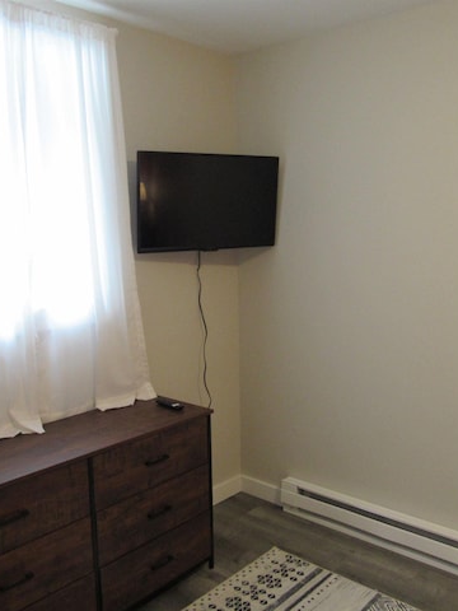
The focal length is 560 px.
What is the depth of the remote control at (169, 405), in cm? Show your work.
Opposite edges: (155, 400), (184, 407)
Physical size across the view ≈ 14.0 cm
Size in the image = sqrt((184 - 155)^2 + (407 - 400)^2) = 30 px
Distance = focal length * physical size / size in the image = 560 * 14.0 / 30 = 261.3 cm
